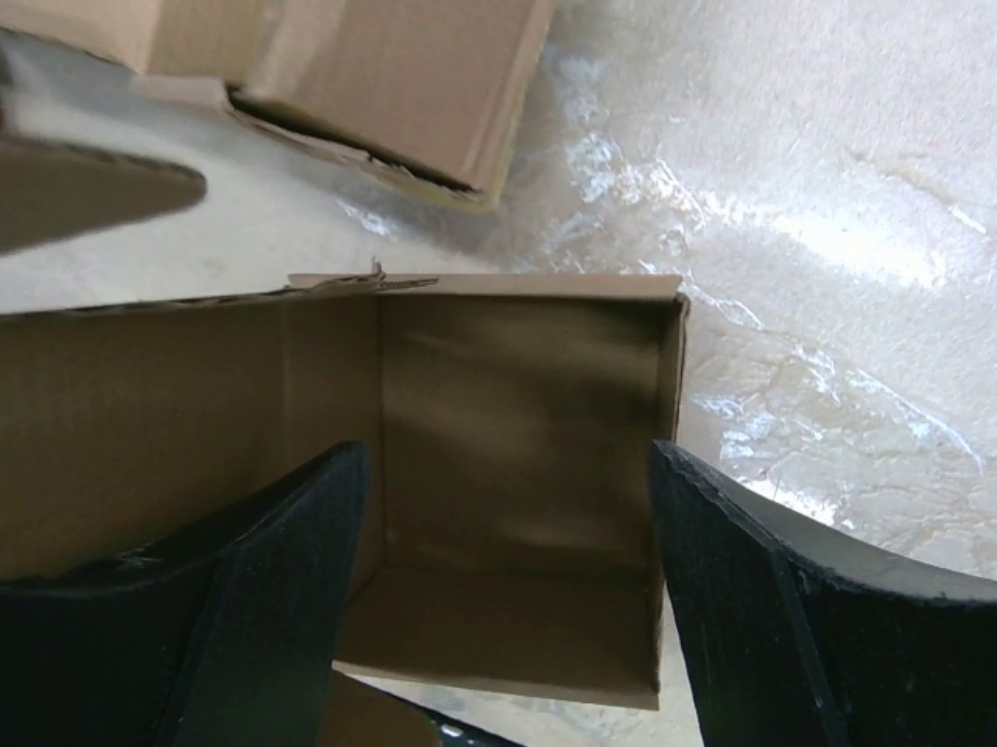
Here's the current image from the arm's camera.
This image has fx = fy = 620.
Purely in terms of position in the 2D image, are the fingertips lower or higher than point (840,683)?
Higher.
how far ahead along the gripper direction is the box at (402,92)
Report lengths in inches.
1.6 inches.
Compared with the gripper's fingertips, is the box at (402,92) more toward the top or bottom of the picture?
Top.
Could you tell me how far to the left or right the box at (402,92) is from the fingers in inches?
0.8 inches left.
